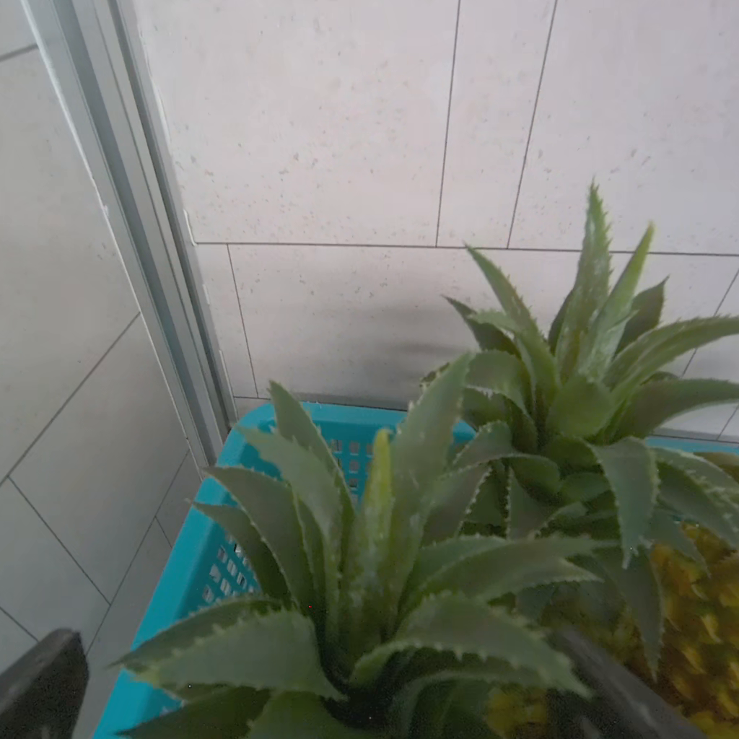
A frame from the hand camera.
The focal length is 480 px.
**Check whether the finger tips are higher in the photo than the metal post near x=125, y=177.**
no

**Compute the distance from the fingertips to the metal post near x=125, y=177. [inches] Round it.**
9 inches

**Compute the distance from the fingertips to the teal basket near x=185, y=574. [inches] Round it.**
7 inches

